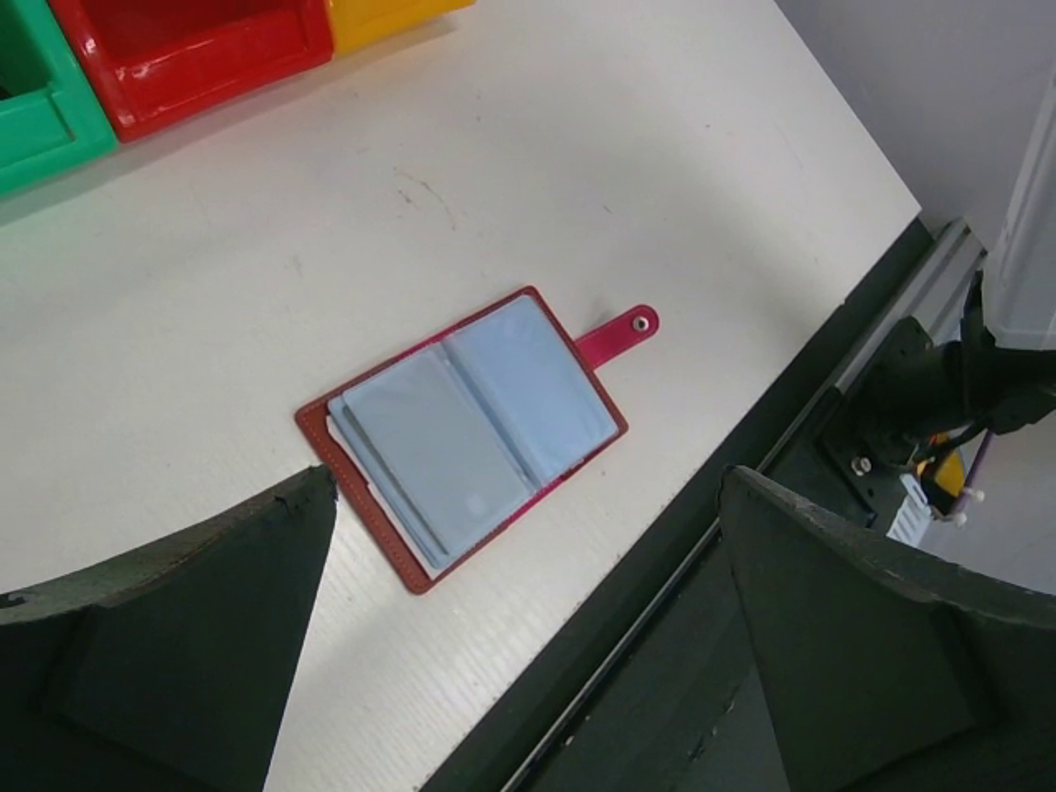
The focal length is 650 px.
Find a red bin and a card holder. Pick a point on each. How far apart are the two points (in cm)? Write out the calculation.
Red bin: at (162, 61), depth ≈ 27.1 cm
Card holder: at (441, 444), depth ≈ 31.8 cm
Difference in the image plane ≈ 19.9 cm
Depth difference = 31.8 - 27.1 = 4.7 cm
Distance = sqrt(difference in the image plane^2 + depth difference^2) = sqrt(19.9^2 + 4.7^2) = 20.4 cm
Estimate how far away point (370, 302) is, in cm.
33.1
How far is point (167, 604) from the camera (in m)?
0.082
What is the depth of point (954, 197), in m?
0.668
